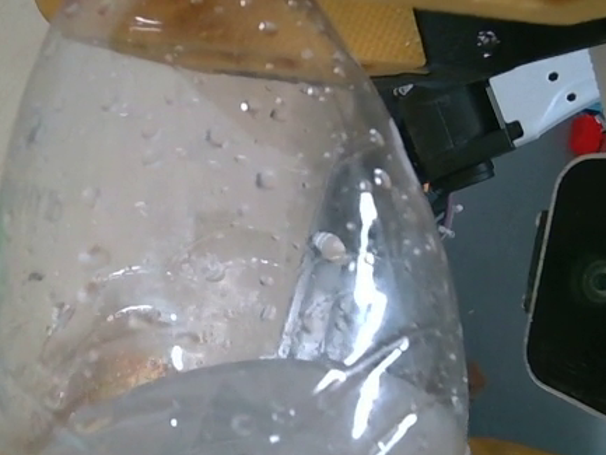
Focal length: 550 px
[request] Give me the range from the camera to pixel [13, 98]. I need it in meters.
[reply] 0.36 m.
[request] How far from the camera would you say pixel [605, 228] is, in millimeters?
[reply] 98 mm.
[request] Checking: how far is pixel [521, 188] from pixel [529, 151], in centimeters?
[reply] 5 cm.
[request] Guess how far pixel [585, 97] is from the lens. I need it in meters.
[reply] 0.39 m.
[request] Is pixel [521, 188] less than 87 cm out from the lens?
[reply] Yes.
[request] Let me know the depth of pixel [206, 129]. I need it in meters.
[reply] 0.06 m.
